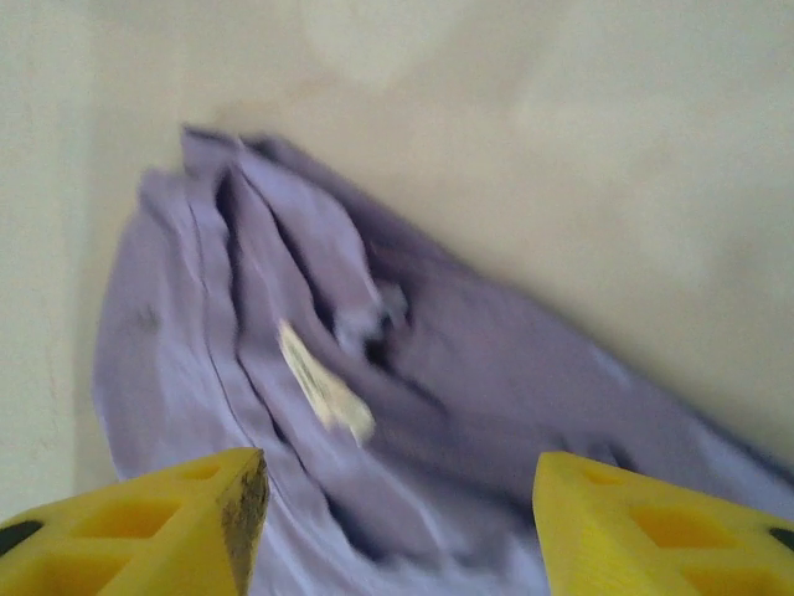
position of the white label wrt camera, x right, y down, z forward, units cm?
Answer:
-2.0, 3.8, 17.3
